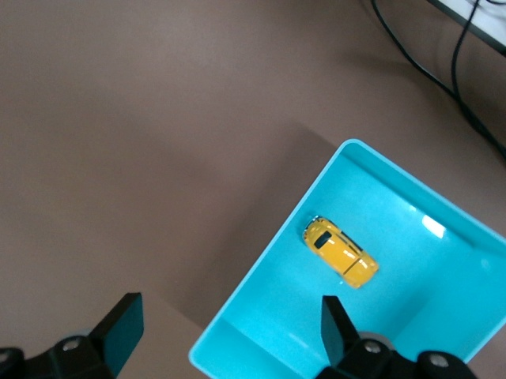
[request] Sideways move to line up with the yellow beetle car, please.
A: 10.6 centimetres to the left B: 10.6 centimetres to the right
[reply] B: 10.6 centimetres to the right
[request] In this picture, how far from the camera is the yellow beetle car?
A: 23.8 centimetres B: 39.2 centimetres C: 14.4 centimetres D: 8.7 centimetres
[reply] B: 39.2 centimetres
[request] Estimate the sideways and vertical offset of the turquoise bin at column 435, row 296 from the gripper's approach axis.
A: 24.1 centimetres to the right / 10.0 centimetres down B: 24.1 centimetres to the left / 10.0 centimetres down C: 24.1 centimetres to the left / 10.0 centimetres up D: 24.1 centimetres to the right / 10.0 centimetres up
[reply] A: 24.1 centimetres to the right / 10.0 centimetres down
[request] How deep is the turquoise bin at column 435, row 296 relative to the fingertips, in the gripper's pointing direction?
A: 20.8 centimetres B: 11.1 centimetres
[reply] A: 20.8 centimetres
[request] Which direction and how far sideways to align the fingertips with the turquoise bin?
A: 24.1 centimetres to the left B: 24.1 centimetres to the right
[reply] B: 24.1 centimetres to the right
